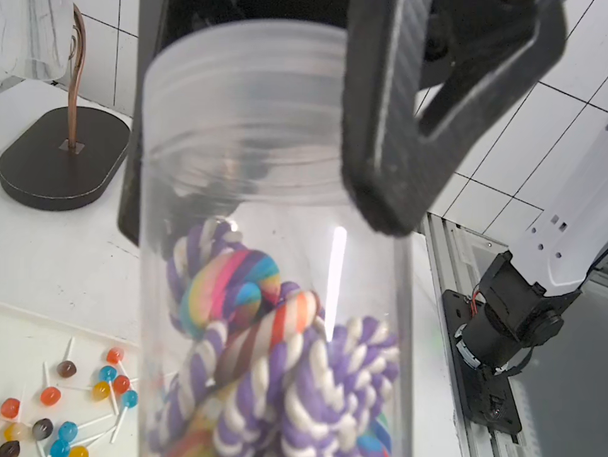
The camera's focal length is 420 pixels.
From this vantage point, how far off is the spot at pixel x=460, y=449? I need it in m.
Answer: 0.451 meters
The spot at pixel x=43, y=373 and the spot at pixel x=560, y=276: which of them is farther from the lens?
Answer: The spot at pixel x=560, y=276
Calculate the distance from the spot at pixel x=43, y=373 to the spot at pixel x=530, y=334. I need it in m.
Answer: 0.483 meters
